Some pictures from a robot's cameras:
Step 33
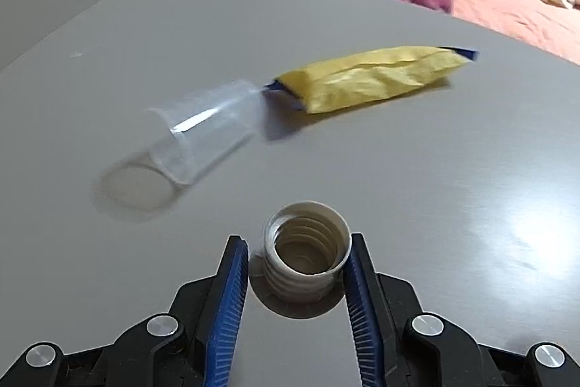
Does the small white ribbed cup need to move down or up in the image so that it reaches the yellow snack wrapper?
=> up
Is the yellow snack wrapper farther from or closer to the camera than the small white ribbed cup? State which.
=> farther
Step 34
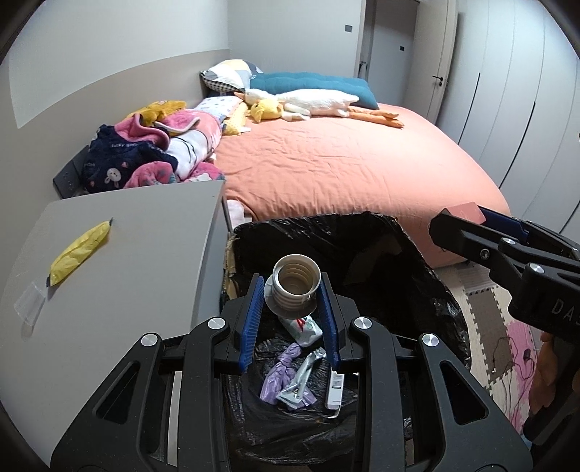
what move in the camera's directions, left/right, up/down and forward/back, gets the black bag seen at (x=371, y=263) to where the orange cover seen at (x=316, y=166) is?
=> left by 7.7 cm, up by 34.3 cm, forward by 42.0 cm
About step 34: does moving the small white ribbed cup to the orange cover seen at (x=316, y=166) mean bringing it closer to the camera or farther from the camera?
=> farther
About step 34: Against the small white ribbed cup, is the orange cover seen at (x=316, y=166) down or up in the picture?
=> up
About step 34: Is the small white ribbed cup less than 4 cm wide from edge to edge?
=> yes
